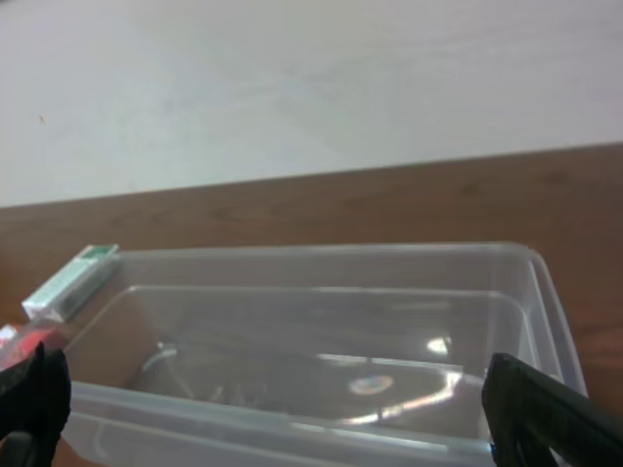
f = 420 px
Operator: How far is the container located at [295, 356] in front of your fingers, counting only the direction they point (mm)? Roughly is fine. Use a full sentence.
Robot: The forward offset of the container from the gripper's fingertips along the gripper's pointing direction is 190mm.
Operator: The container, left or right of the fingertips, and how much (mm)? Roughly is fine. Use a full sentence.
Robot: The arm's lateral step to align the jaws with the container is 15mm right.
